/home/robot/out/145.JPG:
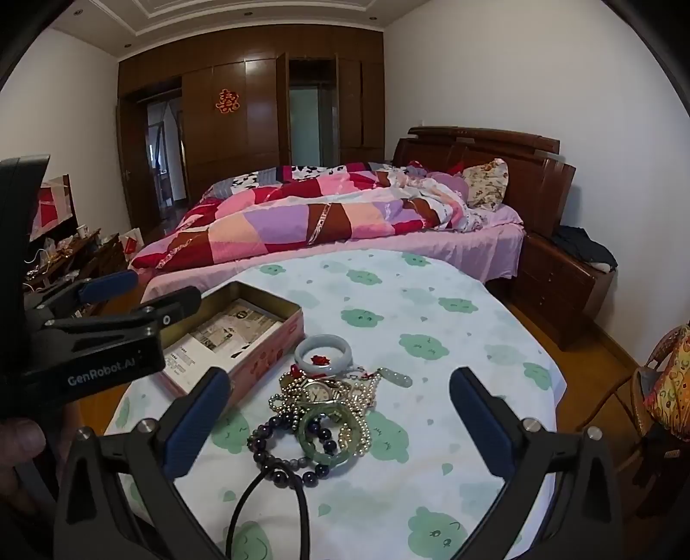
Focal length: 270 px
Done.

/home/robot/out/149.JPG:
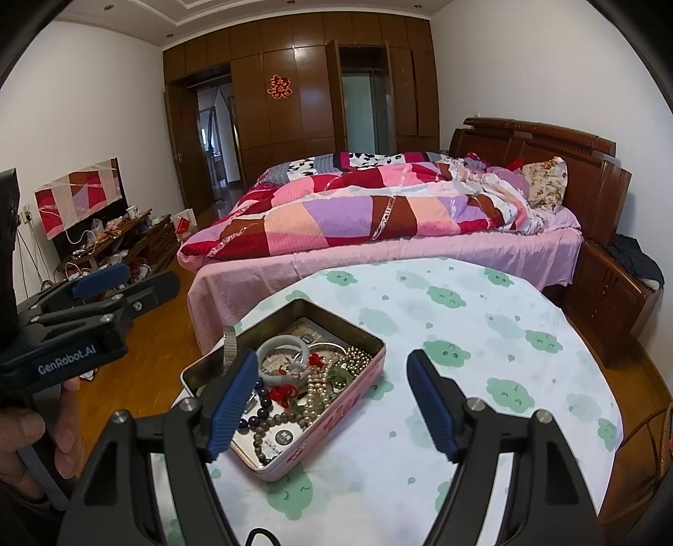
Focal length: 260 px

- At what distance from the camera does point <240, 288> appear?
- 0.895 metres.
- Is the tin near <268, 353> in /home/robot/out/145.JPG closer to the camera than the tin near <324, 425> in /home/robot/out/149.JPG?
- No.
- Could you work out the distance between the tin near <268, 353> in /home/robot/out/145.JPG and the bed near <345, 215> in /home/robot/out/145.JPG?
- 0.882 metres.
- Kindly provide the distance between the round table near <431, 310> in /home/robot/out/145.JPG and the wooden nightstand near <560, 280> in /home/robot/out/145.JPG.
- 1.176 metres.
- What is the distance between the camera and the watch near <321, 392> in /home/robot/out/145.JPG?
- 0.278 metres.
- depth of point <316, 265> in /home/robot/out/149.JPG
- 0.887 metres.
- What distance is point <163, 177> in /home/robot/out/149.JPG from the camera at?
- 2.409 metres.
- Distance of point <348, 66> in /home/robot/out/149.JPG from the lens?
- 2.616 metres.
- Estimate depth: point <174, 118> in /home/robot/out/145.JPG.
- 3.010 metres.
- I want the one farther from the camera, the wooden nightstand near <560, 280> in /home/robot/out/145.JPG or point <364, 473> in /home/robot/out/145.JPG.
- The wooden nightstand near <560, 280> in /home/robot/out/145.JPG.
